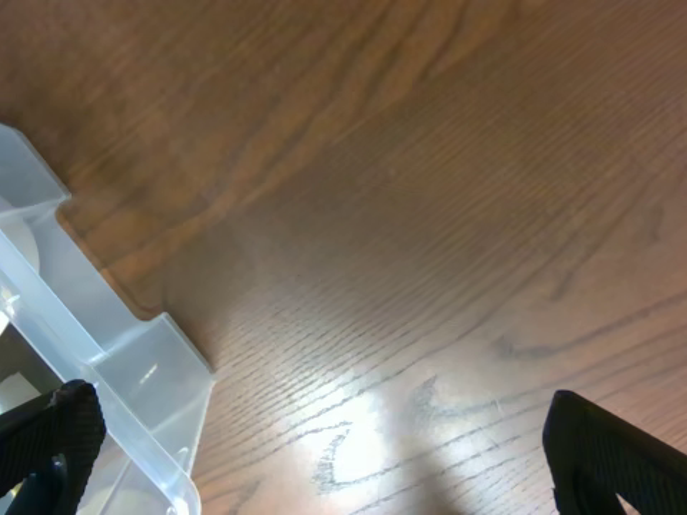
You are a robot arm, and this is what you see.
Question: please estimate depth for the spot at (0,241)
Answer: 19.0 centimetres

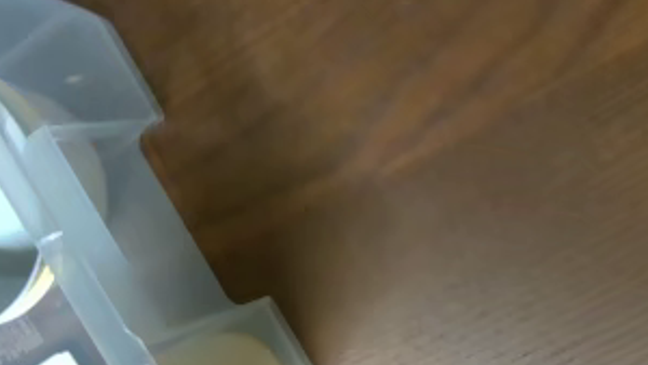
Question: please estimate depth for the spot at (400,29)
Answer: 32.6 centimetres

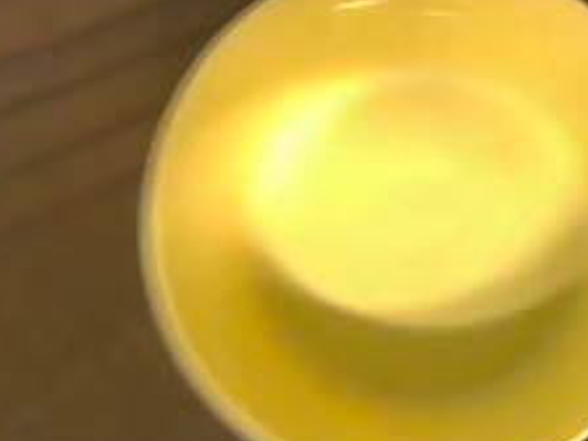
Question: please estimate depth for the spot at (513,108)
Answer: 22.5 centimetres

